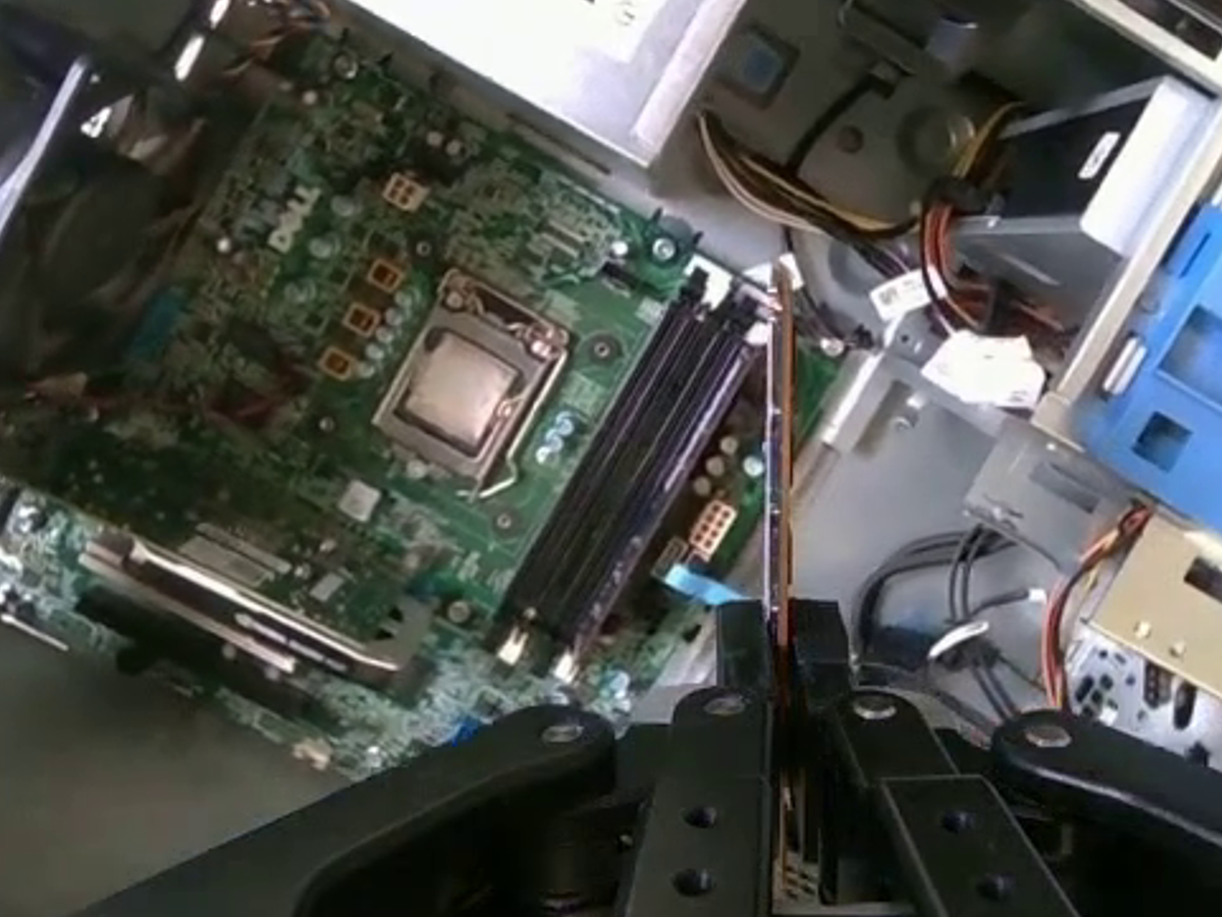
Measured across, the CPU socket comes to 0.050m.
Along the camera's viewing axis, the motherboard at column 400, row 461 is 0.375m out.
